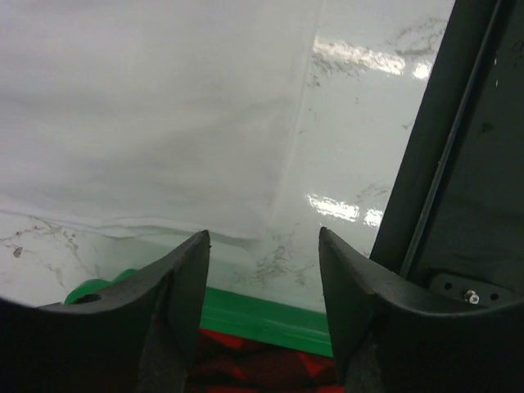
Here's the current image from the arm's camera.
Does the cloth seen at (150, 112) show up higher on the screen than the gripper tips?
yes
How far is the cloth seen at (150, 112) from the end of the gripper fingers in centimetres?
14.4
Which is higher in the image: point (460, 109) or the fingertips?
point (460, 109)
